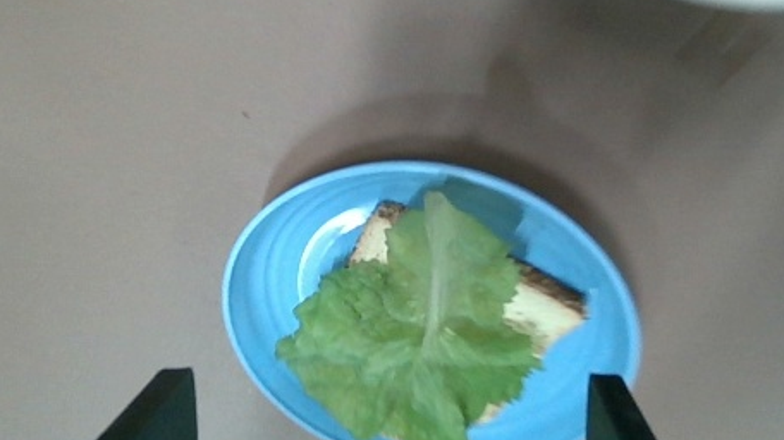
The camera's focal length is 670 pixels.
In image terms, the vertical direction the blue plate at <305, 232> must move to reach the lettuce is down.
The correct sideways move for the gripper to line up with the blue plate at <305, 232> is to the left.
